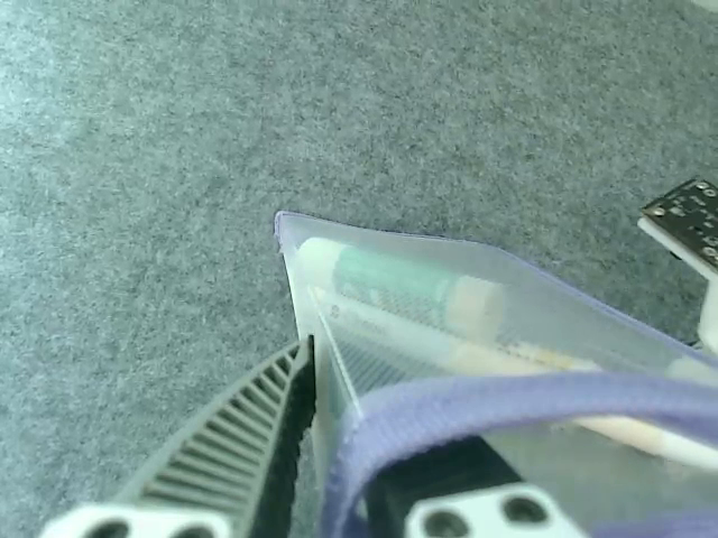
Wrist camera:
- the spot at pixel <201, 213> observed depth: 27.3 cm
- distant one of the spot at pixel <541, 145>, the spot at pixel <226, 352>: The spot at pixel <541, 145>
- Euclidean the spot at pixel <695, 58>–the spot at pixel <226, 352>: 40.8 cm
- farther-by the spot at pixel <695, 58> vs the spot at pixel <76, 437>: 15.5 cm
